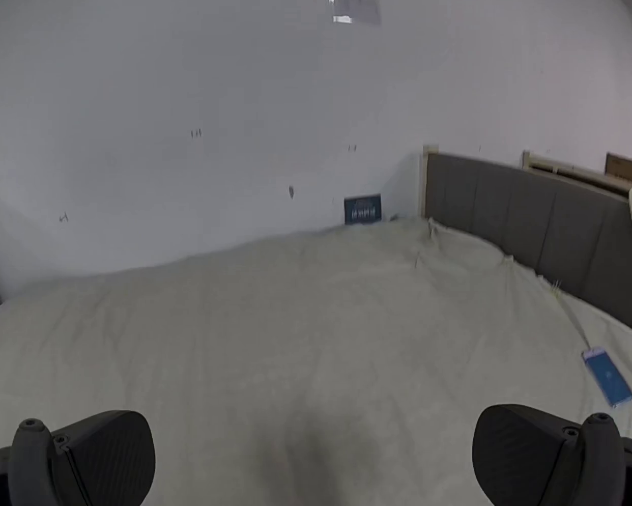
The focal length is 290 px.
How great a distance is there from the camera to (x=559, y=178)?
568 mm

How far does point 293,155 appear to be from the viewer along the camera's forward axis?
3.588 feet

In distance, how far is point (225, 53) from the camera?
874 millimetres

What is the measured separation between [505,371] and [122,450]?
57.3cm

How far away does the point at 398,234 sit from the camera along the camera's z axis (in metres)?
1.041

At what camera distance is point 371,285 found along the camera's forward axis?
74.4cm

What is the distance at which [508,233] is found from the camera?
0.759 meters

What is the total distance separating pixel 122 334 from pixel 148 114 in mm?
774

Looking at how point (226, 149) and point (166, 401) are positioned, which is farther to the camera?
point (226, 149)

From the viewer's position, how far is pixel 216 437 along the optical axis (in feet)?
1.216

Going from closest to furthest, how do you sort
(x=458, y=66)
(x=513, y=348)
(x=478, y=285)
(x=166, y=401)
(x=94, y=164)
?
(x=166, y=401) < (x=513, y=348) < (x=478, y=285) < (x=94, y=164) < (x=458, y=66)

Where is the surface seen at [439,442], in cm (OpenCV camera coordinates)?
(18.4, 27.7, 34.1)

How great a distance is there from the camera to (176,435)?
1.206ft

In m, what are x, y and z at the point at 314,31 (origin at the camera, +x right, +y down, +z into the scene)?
(-0.008, -0.868, 0.925)

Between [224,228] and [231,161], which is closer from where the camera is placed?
[231,161]

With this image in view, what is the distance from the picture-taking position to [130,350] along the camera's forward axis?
551 mm

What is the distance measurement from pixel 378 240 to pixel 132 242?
0.965 metres

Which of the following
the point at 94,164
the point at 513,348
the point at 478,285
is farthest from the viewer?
the point at 94,164

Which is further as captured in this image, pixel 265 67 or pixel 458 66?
pixel 458 66

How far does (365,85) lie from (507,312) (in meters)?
0.991

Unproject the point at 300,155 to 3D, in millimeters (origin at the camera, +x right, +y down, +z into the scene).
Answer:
(-61, -387, 1101)

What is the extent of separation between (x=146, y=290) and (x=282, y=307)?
48.2 cm

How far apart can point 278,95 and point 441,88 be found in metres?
0.767
